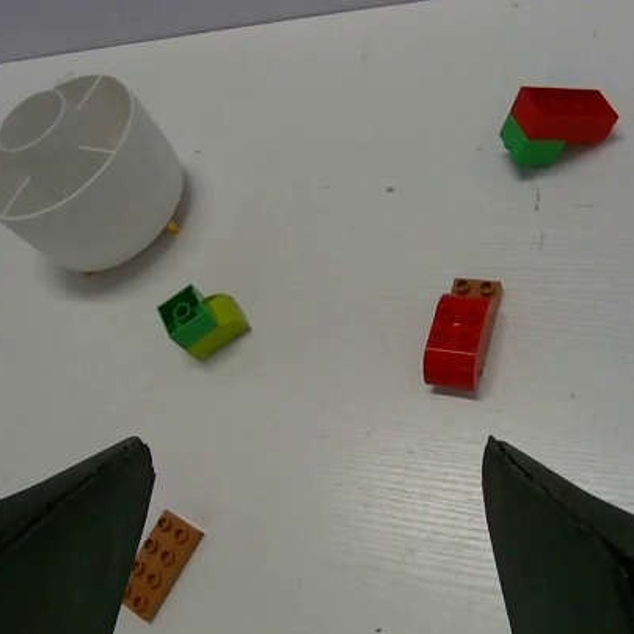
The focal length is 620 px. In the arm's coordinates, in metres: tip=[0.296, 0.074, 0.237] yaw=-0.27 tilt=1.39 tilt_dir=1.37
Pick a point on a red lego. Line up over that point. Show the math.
Red lego: at (573, 116)
Spot straight below the gripper: (464, 601)
Offset right in the image ≈ 0.105 m
Offset up in the image ≈ 0.295 m
Image right, in the arm's axes = (cos(yaw), sin(yaw)) = (cos(-0.27), sin(-0.27)) = (0.964, -0.267)
Image up, in the arm's axes = (-sin(yaw), cos(yaw)) = (0.267, 0.964)
Move = offset right · image right + offset up · image up = 0.105 · (0.964, -0.267) + 0.295 · (0.267, 0.964) = (0.180, 0.256) m
Goal = tip + move = (0.296, 0.074) + (0.180, 0.256) = (0.476, 0.330) m
Distance to move = √(0.180² + 0.256²) = 0.313 m
Lined up to begin with (within 0.02 m)? 0.313 ≥ 0.02, so no
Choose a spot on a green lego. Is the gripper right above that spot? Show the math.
Green lego: at (532, 153)
Spot straight below the gripper: (464, 601)
Offset right in the image ≈ 0.077 m
Offset up in the image ≈ 0.287 m
Image right, in the arm's axes = (cos(yaw), sin(yaw)) = (cos(-0.27), sin(-0.27)) = (0.964, -0.267)
Image up, in the arm's axes = (-sin(yaw), cos(yaw)) = (0.267, 0.964)
Move = offset right · image right + offset up · image up = 0.077 · (0.964, -0.267) + 0.287 · (0.267, 0.964) = (0.151, 0.256) m
Goal = tip + move = (0.296, 0.074) + (0.151, 0.256) = (0.447, 0.330) m
Distance to move = √(0.151² + 0.256²) = 0.297 m
Lined up (within 0.02 m)? 0.297 ≥ 0.02, so no
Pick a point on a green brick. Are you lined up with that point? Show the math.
Green brick: at (187, 320)
Spot straight below the gripper: (464, 601)
Offset right in the image ≈ -0.173 m
Offset up in the image ≈ 0.192 m
Image right, in the arm's axes = (cos(yaw), sin(yaw)) = (cos(-0.27), sin(-0.27)) = (0.964, -0.267)
Image up, in the arm's axes = (-sin(yaw), cos(yaw)) = (0.267, 0.964)
Move = offset right · image right + offset up · image up = -0.173 · (0.964, -0.267) + 0.192 · (0.267, 0.964) = (-0.116, 0.231) m
Goal = tip + move = (0.296, 0.074) + (-0.116, 0.231) = (0.180, 0.305) m
Distance to move = √((-0.116)² + 0.231²) = 0.258 m
Lined up (within 0.02 m)? 0.258 ≥ 0.02, so no
